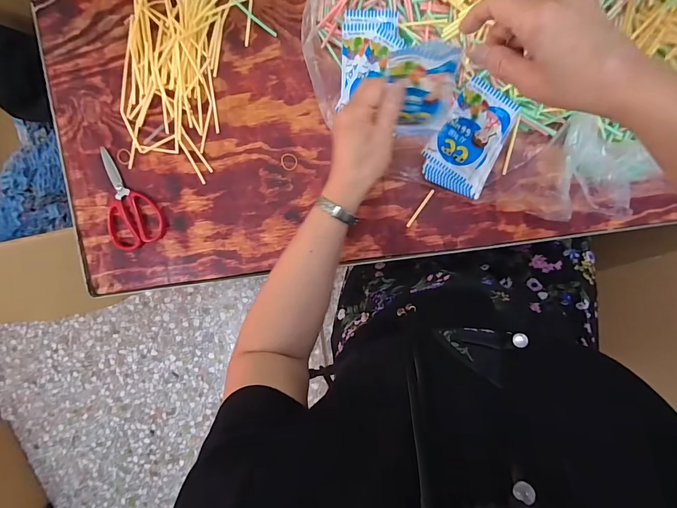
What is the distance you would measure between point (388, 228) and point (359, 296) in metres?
0.122

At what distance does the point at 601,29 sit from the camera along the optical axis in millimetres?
247

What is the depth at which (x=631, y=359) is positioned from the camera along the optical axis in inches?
25.46

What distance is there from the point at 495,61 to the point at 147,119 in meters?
0.449

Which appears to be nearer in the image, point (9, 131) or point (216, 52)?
point (216, 52)

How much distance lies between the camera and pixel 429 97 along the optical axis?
353 mm

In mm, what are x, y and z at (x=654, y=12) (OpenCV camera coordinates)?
(338, -258, 393)

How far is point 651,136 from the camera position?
0.858 feet

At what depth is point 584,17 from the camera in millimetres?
247

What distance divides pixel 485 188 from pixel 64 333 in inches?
57.24

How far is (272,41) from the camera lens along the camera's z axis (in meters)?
0.484

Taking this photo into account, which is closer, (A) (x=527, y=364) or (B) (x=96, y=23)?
(A) (x=527, y=364)

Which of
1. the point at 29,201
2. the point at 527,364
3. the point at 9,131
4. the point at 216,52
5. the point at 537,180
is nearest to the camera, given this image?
the point at 527,364

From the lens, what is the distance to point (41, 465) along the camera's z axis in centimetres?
136.0

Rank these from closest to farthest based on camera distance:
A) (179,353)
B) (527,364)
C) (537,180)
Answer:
1. (527,364)
2. (537,180)
3. (179,353)

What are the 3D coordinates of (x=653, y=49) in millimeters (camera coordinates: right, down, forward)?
(347, -225, 404)

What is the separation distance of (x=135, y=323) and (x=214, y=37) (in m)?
1.054

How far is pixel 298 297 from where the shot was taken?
37.8cm

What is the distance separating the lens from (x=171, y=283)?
54.2cm

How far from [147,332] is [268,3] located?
110.8 centimetres

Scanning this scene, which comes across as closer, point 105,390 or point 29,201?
point 29,201

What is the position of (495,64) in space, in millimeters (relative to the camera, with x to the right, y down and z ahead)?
(128, -154, 298)

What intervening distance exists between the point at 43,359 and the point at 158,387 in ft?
1.464
